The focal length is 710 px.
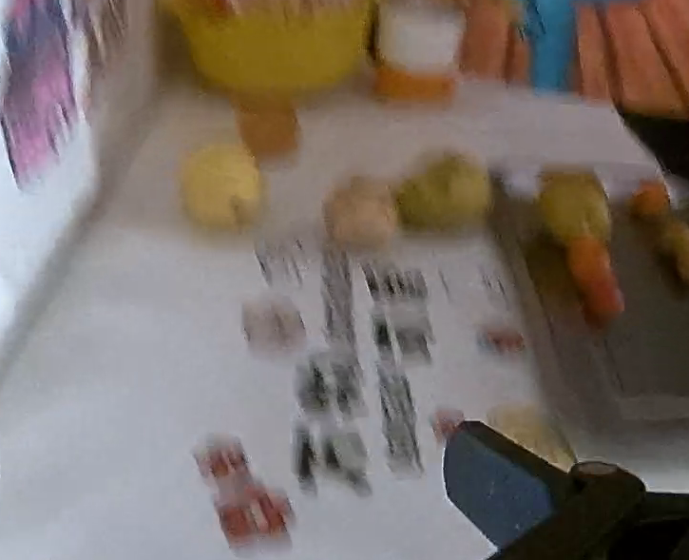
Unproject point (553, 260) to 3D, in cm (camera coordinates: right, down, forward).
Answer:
(14.1, -1.2, 46.0)

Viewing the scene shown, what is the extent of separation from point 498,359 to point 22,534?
251 mm

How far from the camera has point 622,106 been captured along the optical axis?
3.380 ft

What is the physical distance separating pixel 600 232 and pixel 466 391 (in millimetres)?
176

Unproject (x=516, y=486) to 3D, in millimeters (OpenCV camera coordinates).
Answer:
(29, 33, 110)

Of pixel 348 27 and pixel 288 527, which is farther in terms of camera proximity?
pixel 348 27

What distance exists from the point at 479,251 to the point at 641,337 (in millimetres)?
123

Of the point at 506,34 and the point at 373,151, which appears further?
the point at 506,34

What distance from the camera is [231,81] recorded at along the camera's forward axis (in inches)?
23.93

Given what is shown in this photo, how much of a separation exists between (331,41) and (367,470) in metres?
0.408

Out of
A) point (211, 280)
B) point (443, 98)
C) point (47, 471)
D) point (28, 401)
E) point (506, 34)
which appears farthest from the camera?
point (506, 34)

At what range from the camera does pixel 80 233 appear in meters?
0.423

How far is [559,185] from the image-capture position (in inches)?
18.07

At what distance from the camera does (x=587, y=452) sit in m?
0.323

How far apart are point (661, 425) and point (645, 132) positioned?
2.771ft

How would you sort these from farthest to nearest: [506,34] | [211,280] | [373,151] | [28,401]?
[506,34]
[373,151]
[211,280]
[28,401]

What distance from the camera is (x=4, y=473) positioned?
0.263 m

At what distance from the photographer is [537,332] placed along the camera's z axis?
1.291 feet

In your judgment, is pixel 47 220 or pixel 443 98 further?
pixel 443 98

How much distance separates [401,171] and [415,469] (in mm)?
295

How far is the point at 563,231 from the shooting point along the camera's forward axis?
45.8 centimetres

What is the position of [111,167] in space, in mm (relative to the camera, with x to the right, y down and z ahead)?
(-164, -80, 477)

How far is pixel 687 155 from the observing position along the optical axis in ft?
3.545
